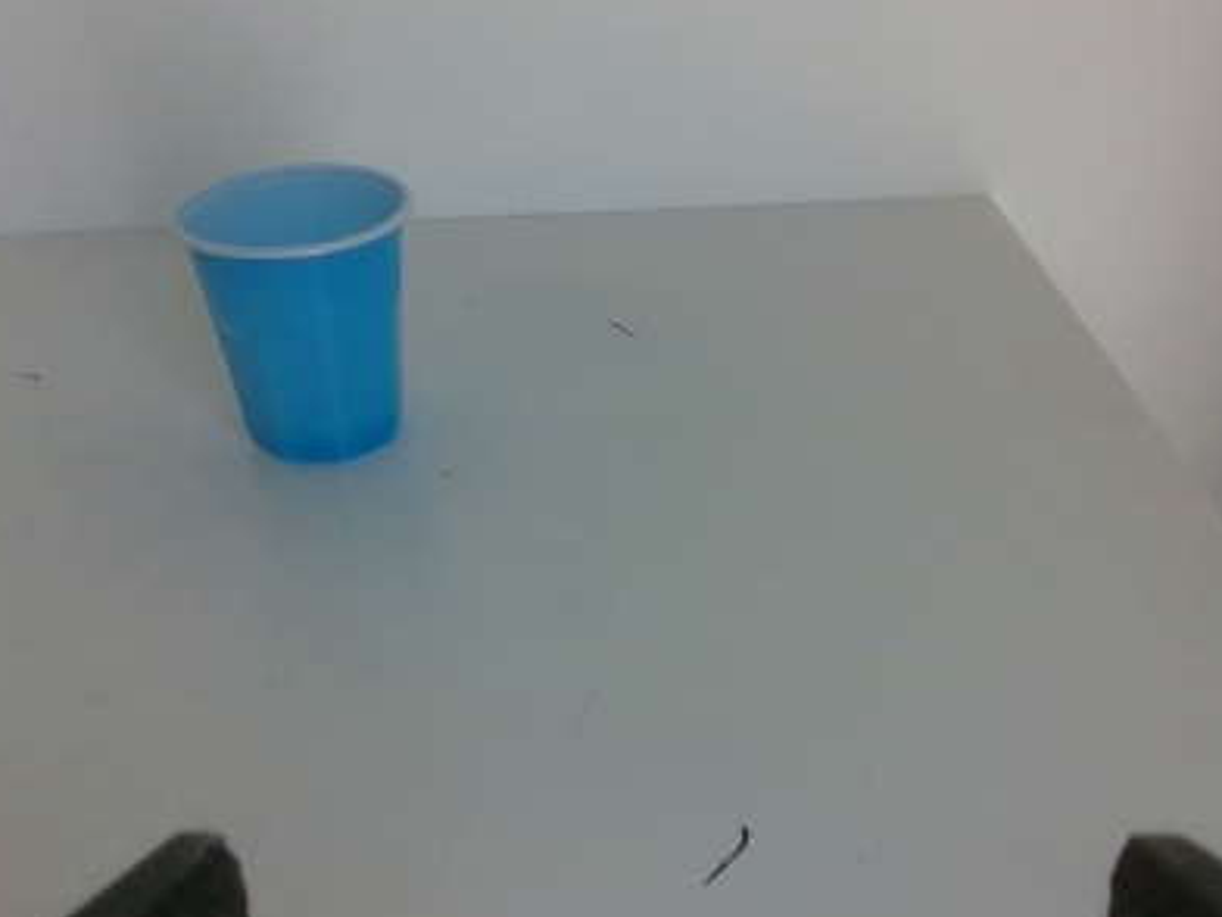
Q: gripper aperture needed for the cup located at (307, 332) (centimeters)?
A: 5.6 centimeters
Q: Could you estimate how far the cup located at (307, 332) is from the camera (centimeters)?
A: 42.9 centimeters
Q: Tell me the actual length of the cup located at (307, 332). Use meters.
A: 0.094 meters
